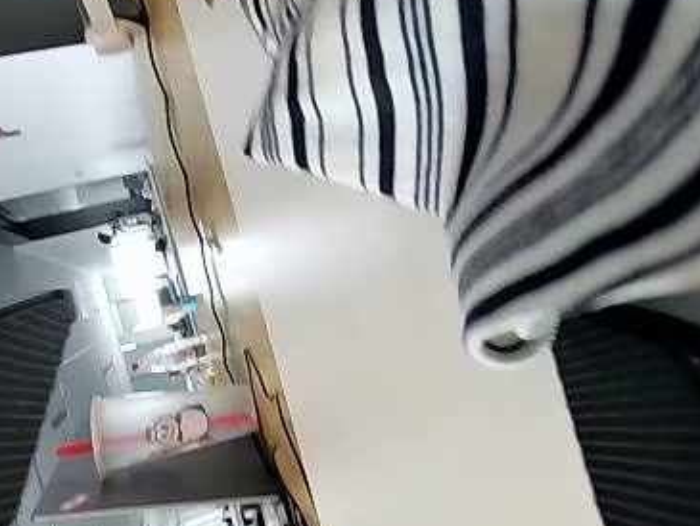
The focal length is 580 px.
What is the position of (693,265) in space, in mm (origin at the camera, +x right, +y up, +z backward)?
(43, 0, -75)

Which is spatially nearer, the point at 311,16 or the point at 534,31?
the point at 534,31

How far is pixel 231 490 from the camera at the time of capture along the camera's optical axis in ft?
1.970

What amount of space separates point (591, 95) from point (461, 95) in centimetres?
2.3

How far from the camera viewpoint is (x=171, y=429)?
621mm

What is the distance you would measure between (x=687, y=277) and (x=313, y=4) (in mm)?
95

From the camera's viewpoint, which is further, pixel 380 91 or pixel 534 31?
pixel 380 91

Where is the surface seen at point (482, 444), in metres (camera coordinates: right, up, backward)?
(0.035, -0.048, -0.153)

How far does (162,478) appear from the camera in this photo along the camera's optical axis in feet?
1.986

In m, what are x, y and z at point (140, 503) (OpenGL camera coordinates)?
(-0.206, -0.237, -0.557)

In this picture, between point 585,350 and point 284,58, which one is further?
point 284,58

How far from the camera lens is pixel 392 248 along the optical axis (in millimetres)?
174

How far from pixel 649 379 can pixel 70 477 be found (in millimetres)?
649

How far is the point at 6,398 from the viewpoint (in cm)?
7.3

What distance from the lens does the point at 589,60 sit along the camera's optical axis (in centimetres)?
8.0

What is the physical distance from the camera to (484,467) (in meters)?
0.155

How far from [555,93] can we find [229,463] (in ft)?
2.099

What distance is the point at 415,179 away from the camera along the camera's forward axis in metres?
0.117

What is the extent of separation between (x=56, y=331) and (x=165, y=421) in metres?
0.584

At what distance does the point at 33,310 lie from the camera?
8.1 cm

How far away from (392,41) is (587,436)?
0.237ft
